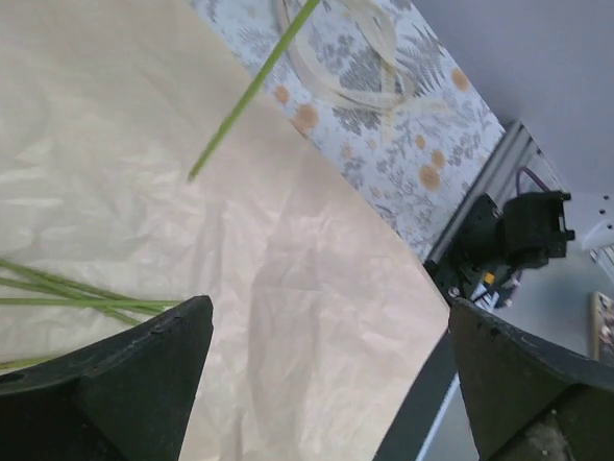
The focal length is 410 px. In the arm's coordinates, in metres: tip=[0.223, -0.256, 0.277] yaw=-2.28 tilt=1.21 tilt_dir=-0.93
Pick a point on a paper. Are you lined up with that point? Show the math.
Paper: pixel (117, 89)
Spot straight below the gripper: (180, 344)
Error right in the image ≈ -0.088 m
Error up in the image ≈ 0.234 m
Image right, in the arm's axes = (cos(yaw), sin(yaw)) = (cos(-2.28), sin(-2.28)) = (-0.651, -0.759)
Image up, in the arm's axes = (-sin(yaw), cos(yaw)) = (0.759, -0.651)
Move = error right · image right + error up · image up = -0.088 · (-0.651, -0.759) + 0.234 · (0.759, -0.651) = (0.235, -0.086) m
Target = tip + move = (0.223, -0.256) + (0.235, -0.086) = (0.458, -0.342) m
Length of the move = √(0.235² + (-0.086)²) = 0.250 m
Lined up (within 0.02 m)? 0.250 ≥ 0.02, so no
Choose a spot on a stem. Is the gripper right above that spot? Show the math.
Stem: pixel (240, 108)
Spot straight below the gripper: (180, 344)
Error right in the image ≈ 0.030 m
Error up in the image ≈ 0.249 m
Image right, in the arm's axes = (cos(yaw), sin(yaw)) = (cos(-2.28), sin(-2.28)) = (-0.651, -0.759)
Image up, in the arm's axes = (-sin(yaw), cos(yaw)) = (0.759, -0.651)
Move = error right · image right + error up · image up = 0.030 · (-0.651, -0.759) + 0.249 · (0.759, -0.651) = (0.169, -0.185) m
Target = tip + move = (0.223, -0.256) + (0.169, -0.185) = (0.392, -0.441) m
Length of the move = √(0.169² + (-0.185)²) = 0.251 m
Lined up (within 0.02 m)? 0.251 ≥ 0.02, so no
